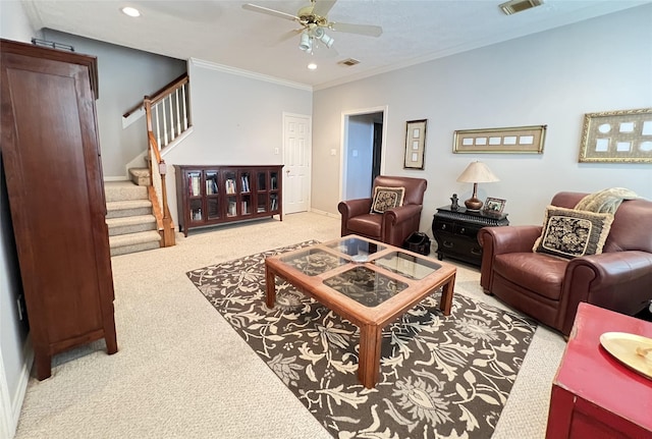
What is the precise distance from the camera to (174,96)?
4.69m

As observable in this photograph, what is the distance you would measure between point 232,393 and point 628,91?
3911 millimetres

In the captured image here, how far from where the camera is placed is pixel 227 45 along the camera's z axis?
3775 mm

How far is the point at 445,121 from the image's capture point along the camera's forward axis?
3855 mm

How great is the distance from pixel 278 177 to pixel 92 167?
12.2 feet

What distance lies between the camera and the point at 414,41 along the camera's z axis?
3.44 metres

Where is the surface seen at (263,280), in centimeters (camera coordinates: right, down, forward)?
(-61, 59, 282)

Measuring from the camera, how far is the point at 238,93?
4.98 m

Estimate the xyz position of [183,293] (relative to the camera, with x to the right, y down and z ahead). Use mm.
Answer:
(-1251, 655, 2559)

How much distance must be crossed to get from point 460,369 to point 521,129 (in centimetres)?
275

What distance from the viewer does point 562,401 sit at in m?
0.93

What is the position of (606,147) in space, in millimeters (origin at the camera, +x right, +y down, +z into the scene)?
(2607, -672, 2699)

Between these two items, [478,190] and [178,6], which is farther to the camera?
[478,190]

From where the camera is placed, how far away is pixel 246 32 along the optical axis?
332 cm

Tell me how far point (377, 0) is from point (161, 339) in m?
3.20

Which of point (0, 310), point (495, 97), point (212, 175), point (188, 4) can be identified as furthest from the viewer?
point (212, 175)

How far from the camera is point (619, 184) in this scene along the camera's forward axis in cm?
268

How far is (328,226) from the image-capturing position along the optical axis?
199 inches

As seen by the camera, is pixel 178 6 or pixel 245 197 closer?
pixel 178 6

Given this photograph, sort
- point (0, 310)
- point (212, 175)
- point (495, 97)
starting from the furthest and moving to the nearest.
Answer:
point (212, 175) > point (495, 97) > point (0, 310)

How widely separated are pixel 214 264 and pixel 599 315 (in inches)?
123

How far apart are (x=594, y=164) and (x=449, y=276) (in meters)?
2.05

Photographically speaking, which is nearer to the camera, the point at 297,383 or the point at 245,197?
the point at 297,383
